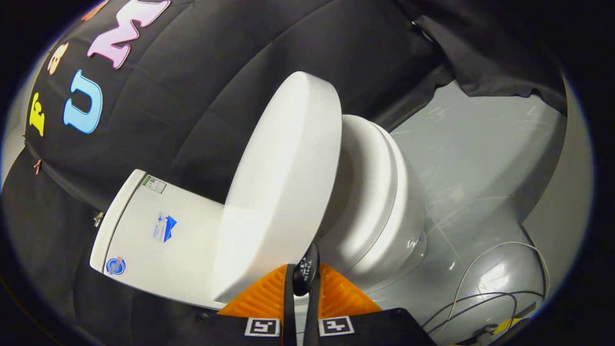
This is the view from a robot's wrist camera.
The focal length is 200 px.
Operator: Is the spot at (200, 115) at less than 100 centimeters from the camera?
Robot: Yep
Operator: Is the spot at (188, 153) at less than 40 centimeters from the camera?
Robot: Nope
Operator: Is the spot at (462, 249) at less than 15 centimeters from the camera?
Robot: Nope
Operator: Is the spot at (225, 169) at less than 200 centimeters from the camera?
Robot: Yep
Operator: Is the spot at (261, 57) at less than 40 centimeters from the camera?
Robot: Nope
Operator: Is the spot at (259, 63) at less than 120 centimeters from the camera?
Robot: Yep
